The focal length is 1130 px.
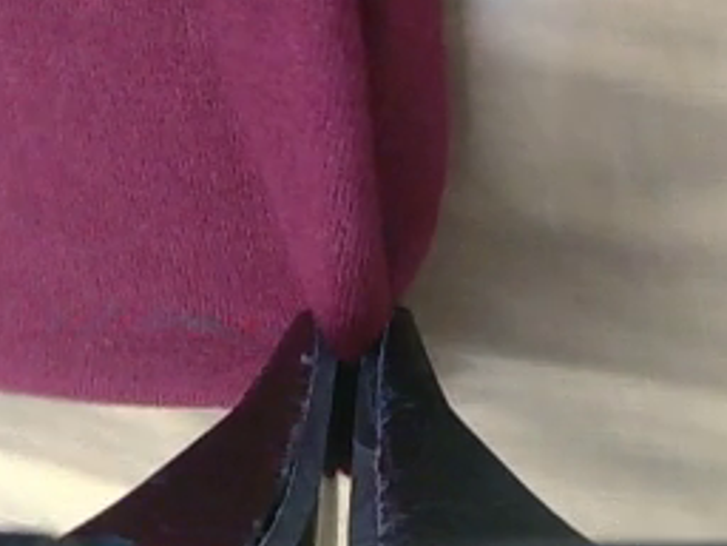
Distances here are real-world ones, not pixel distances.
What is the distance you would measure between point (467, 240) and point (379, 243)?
0.043 ft

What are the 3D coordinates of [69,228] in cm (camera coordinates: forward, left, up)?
(15.9, 4.1, 0.6)

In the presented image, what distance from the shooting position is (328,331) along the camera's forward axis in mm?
134

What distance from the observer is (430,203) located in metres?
0.13

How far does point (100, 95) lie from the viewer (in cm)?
14.1

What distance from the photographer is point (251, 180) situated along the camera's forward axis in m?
0.14

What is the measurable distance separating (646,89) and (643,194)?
0.01 metres

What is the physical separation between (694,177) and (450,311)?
1.63 inches

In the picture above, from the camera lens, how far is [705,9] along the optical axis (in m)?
0.11

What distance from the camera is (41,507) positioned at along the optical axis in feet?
0.78

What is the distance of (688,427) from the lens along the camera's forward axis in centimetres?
14.9

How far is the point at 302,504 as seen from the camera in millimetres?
85

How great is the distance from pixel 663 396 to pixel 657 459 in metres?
0.01

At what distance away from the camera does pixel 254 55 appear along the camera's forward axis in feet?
0.41

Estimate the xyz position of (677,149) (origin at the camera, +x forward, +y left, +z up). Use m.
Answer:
(0.120, -0.034, 0.013)

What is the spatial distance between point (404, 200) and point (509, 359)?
32 mm

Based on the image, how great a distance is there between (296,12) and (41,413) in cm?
12.0

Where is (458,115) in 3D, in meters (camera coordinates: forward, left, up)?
(0.128, -0.011, 0.018)
